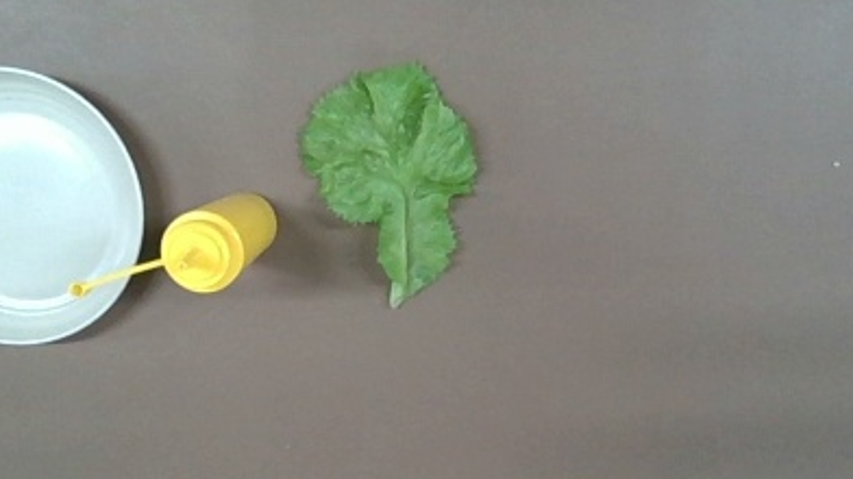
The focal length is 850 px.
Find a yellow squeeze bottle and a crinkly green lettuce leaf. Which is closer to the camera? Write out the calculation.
Yellow squeeze bottle: pixel (220, 242), depth ≈ 47.4 cm
Crinkly green lettuce leaf: pixel (394, 173), depth ≈ 59.5 cm
Compare the depths: 47.4 < 59.5
Closer: yellow squeeze bottle
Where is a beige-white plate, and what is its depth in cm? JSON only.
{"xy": [5, 205], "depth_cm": 61.8}
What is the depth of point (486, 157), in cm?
61.0
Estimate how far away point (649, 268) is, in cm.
62.3
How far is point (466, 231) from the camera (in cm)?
62.1
